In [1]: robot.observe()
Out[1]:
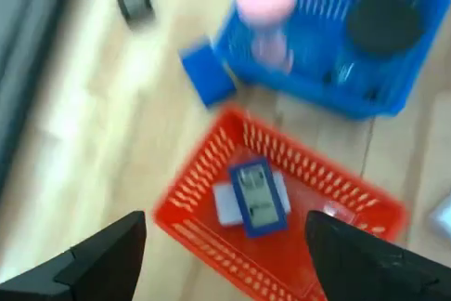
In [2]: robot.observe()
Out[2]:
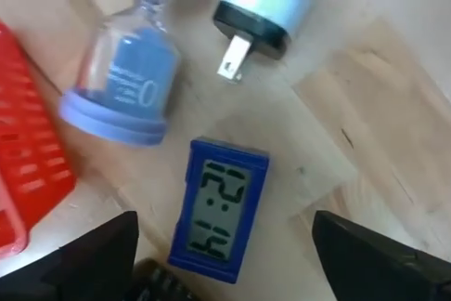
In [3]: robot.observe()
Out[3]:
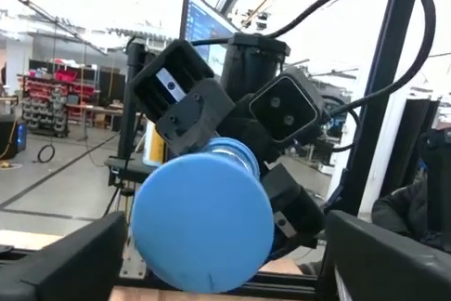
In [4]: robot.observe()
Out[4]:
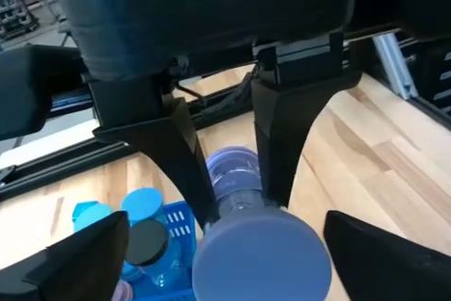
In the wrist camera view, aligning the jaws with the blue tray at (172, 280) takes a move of 4 cm to the left and 15 cm down.
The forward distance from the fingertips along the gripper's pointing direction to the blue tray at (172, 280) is 15 cm.
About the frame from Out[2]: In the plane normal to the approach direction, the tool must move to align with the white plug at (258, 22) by 1 cm to the right and 7 cm up.
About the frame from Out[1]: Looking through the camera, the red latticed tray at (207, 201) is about 28 cm away.
